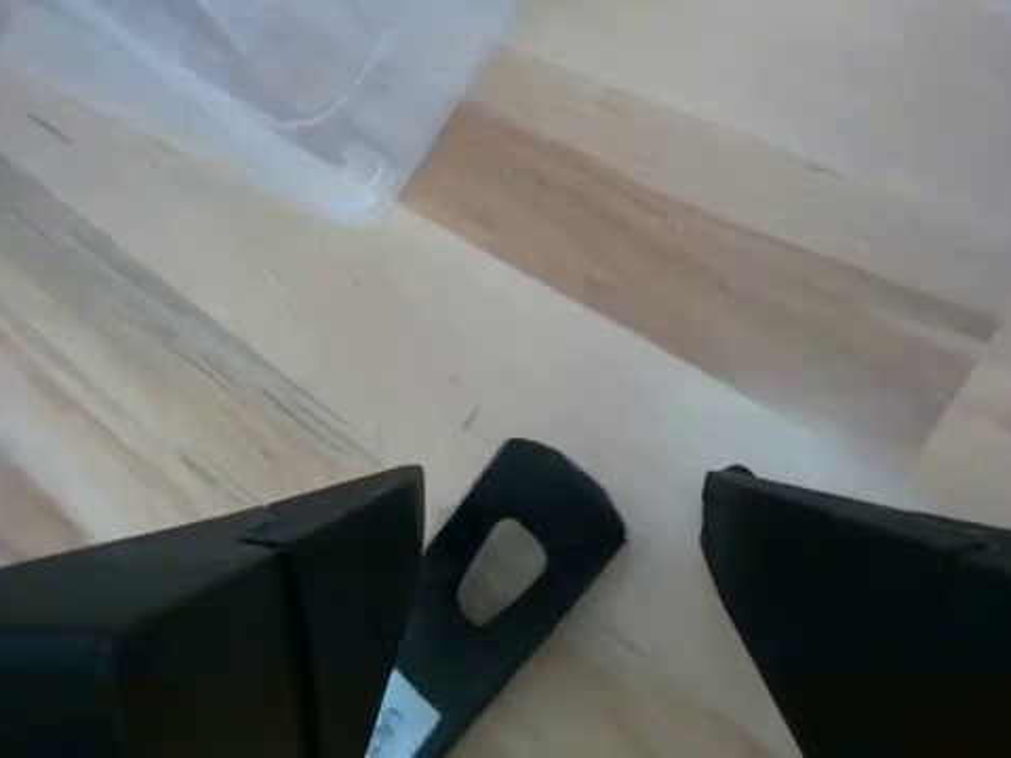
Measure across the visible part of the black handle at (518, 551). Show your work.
Real span ≈ 4.7 cm
Endpoints: (413, 687), (581, 471)
Apparent span = √((581 − 413)² + (687 − 471)²) = 274 px
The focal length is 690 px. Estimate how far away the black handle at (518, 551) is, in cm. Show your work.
Depth = focal length × real span ÷ apparent span = 690 × 4.7 ÷ 274 = 11.8 cm
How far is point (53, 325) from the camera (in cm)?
16.9
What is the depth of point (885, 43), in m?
0.125
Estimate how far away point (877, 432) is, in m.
0.107
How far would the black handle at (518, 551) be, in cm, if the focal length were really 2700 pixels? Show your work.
Depth = focal length × real span ÷ apparent span = 2700 × 4.7 ÷ 274 = 46.3 cm
